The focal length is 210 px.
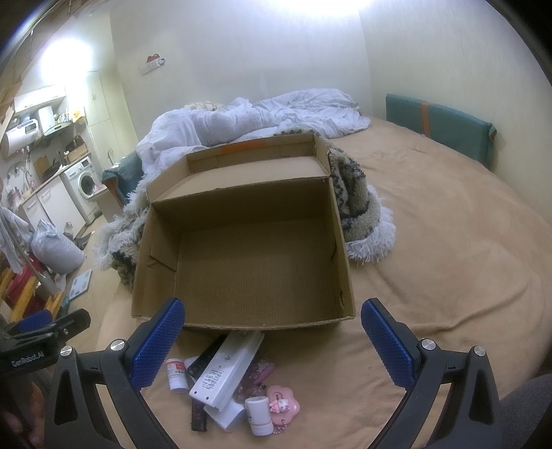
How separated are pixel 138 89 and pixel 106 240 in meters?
1.61

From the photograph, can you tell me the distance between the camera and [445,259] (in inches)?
11.78

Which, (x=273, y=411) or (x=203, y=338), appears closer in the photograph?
(x=273, y=411)

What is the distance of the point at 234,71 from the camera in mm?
1241

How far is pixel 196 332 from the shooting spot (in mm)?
288

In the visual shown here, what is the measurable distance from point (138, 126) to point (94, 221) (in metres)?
1.56

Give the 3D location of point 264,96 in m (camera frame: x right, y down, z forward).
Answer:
(-0.086, -1.122, 1.398)

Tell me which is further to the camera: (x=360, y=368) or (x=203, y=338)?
(x=203, y=338)

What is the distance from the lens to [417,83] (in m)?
0.86

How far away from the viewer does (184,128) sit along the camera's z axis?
0.64 metres

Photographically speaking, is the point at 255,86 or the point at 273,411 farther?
the point at 255,86

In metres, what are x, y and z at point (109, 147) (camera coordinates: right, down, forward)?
(-2.532, -1.410, 2.280)

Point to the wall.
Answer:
[331, 20]

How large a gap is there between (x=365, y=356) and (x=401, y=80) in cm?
168.8

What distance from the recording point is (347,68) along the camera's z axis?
1250 millimetres

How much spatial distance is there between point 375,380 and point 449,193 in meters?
0.55

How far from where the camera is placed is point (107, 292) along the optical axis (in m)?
1.03

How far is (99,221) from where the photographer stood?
1980 millimetres
